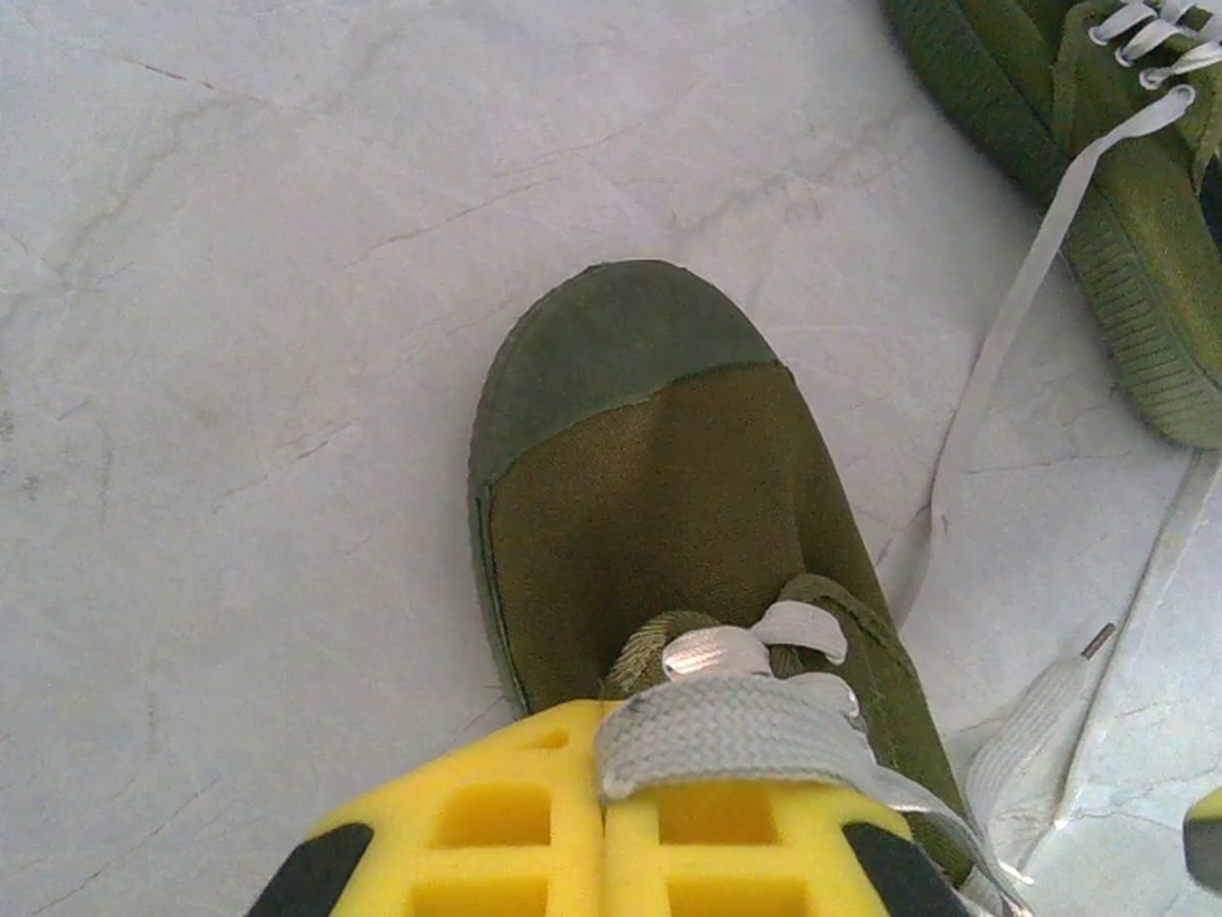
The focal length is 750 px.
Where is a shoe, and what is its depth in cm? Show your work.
Pixel: (655, 478)
Edge pixels: (494, 653), (849, 512)
Apparent size = sqrt((849 - 494)^2 + (653 - 512)^2) = 382 px
Physical size: about 9.6 cm
Distance = focal length * physical size / apparent size = 750 * 9.6 / 382 = 18.8 cm
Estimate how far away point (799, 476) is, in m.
0.189
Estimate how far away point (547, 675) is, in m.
0.164
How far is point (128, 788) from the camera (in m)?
0.163
